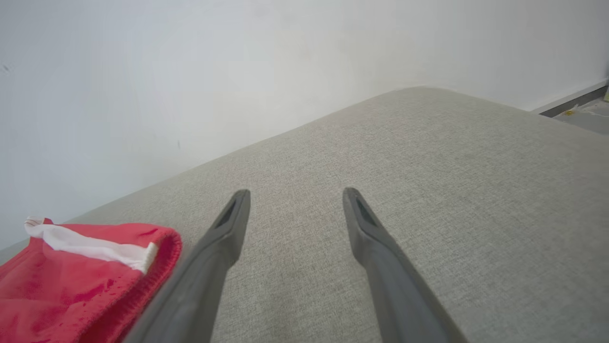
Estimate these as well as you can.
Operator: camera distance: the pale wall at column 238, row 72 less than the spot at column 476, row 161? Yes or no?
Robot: No
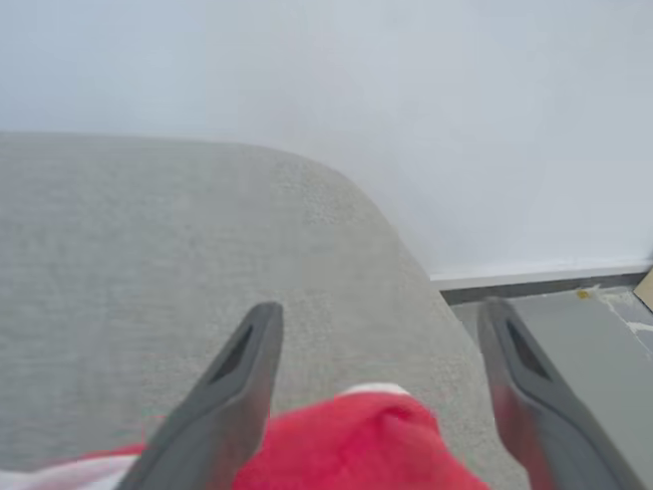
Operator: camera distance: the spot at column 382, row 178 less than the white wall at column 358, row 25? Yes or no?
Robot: No
